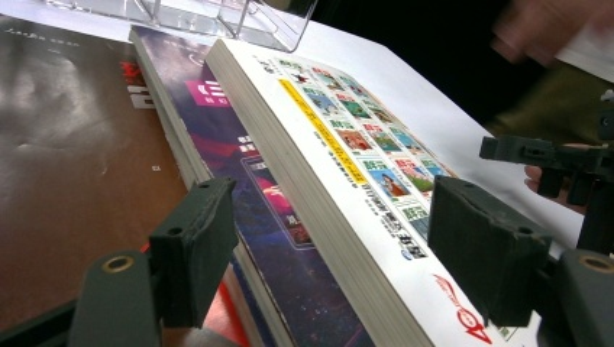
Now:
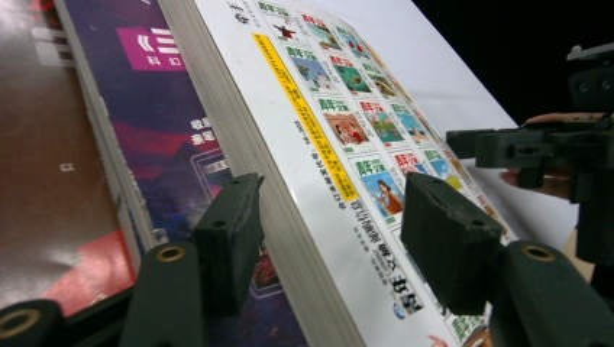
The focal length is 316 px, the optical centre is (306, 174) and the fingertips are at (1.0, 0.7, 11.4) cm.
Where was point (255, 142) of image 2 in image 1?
[287, 144]
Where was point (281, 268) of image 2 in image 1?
[313, 231]
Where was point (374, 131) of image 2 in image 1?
[376, 143]
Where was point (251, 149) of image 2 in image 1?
[284, 150]
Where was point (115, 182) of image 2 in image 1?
[190, 174]
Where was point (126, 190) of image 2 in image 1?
[200, 176]
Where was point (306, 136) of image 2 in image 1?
[323, 141]
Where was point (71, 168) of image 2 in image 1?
[159, 169]
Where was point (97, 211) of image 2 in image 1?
[177, 195]
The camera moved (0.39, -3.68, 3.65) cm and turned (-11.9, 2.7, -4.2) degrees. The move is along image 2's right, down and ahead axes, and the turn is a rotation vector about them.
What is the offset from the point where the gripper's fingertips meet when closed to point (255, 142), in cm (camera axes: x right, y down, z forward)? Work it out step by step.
In image 1: (287, 144)
Lens distortion: small
Without the rotation = (287, 144) rotated by (11.9, -2.7, 4.2) degrees = (276, 73)
Parallax in y = 73 - 142 = -69 px
Pixels from centre = 73 - 174 = -101 px
Depth = (focal length · move down - pixels from centre · move ahead) / parallax = (316 · (-3.68) - (-101) · 3.65) / (-69) = (-1162.88 - (-368.65)) / (-69) = -794.23 / (-69) = 11.5 cm
Right of the camera = (x - centre x) · depth / focal length = (255 - 306) · 11.5 / 316 = -1.9 cm
Down from the camera = (y - centre y) · depth / focal length = (142 - 174) · 11.5 / 316 = -1.2 cm
From the fingertips = (right, down, depth) - fingertips = (-1.9, -1.2, 11.5) - (1.0, 0.7, 11.4) = (-2.9, -1.9, 0.1) cm
Would closing now pinch that exact spot? maybe
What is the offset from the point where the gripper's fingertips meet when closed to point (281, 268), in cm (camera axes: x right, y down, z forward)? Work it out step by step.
In image 1: (313, 231)
Lens distortion: small
Without the rotation = (313, 231) rotated by (11.9, -2.7, 4.2) degrees = (296, 165)
Parallax in y = 165 - 268 = -103 px
Pixels from centre = 165 - 174 = -9 px
Depth = (focal length · move down - pixels from centre · move ahead) / parallax = (316 · (-3.68) - (-9) · 3.65) / (-103) = (-1162.88 - (-32.85)) / (-103) = -1130.03 / (-103) = 11.0 cm
Right of the camera = (x - centre x) · depth / focal length = (281 - 306) · 11.0 / 316 = -0.9 cm
Down from the camera = (y - centre y) · depth / focal length = (268 - 174) · 11.0 / 316 = 3.3 cm
From the fingertips = (right, down, depth) - fingertips = (-0.9, 3.3, 11.0) - (1.0, 0.7, 11.4) = (-1.9, 2.6, -0.4) cm
Would closing now pinch that exact spot? no
